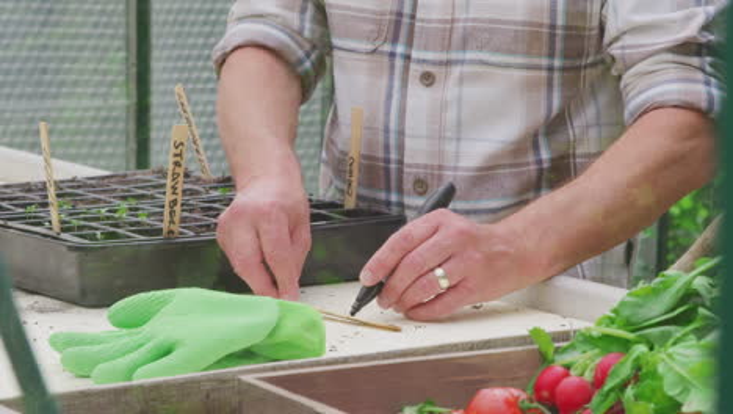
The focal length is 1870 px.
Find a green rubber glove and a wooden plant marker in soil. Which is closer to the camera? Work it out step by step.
Green rubber glove: at (190, 336), depth ≈ 148.7 cm
Wooden plant marker in soil: at (174, 181), depth ≈ 179.1 cm
Comparison: 148.7 < 179.1
Closer to the camera: green rubber glove
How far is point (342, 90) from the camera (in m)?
2.19
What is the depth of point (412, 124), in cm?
211.8
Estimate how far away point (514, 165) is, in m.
2.08
